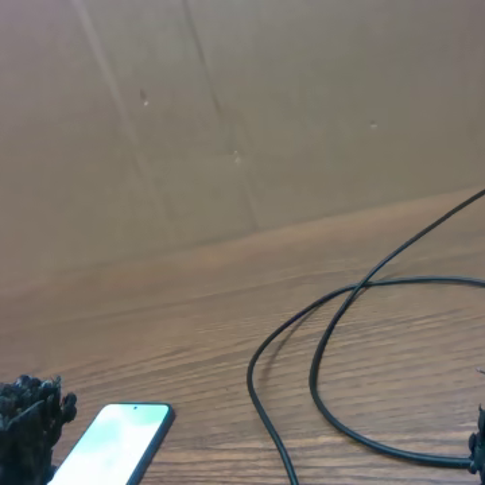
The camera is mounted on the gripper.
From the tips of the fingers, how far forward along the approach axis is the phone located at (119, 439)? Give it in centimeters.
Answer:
I'd say 17.7 centimeters.
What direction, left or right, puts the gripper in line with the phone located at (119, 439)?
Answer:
Left, judging by the image.
